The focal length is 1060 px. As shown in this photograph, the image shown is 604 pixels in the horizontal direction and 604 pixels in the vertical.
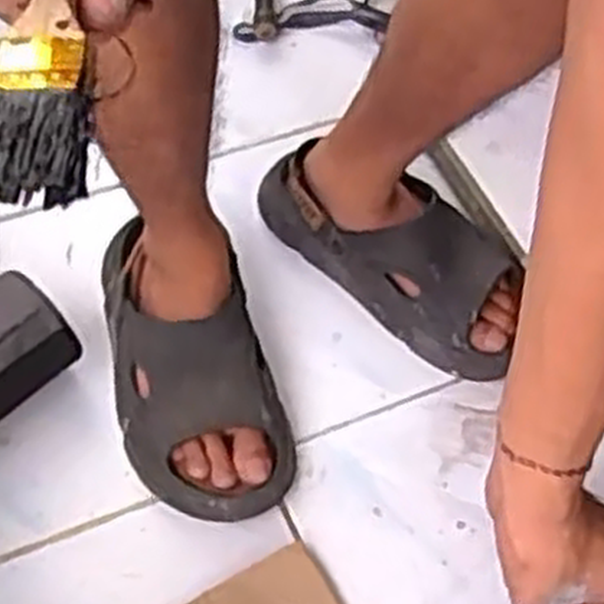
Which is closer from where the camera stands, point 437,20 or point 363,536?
point 437,20

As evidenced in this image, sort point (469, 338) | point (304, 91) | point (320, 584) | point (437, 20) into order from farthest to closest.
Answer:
point (304, 91) → point (469, 338) → point (320, 584) → point (437, 20)

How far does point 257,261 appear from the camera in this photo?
3.068 ft

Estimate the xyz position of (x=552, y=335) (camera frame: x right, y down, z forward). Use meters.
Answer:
(0.111, 0.015, 0.462)

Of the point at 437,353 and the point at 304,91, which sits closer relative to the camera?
the point at 437,353

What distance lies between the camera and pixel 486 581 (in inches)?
31.37

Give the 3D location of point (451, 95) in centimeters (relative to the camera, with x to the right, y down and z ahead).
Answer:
(9.9, -13.5, 69.5)

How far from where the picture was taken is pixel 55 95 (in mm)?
332

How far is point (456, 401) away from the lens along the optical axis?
88.7cm

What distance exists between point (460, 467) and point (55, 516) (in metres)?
0.321

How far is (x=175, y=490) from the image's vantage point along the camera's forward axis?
2.650 ft

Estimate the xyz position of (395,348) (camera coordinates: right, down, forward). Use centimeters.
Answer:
(8.1, 4.0, 91.0)

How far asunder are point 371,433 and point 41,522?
267mm

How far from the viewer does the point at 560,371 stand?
0.466m

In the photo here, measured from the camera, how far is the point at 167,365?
32.79 inches

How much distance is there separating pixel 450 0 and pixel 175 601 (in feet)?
1.516

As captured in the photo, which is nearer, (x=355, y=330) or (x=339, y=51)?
(x=355, y=330)

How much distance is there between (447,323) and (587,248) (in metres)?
0.437

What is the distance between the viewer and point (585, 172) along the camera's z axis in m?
0.423

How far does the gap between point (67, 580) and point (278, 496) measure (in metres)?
0.168

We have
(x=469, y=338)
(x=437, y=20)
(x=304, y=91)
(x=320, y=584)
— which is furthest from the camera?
(x=304, y=91)

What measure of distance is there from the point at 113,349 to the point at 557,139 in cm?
53.7

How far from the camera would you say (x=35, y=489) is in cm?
82.2
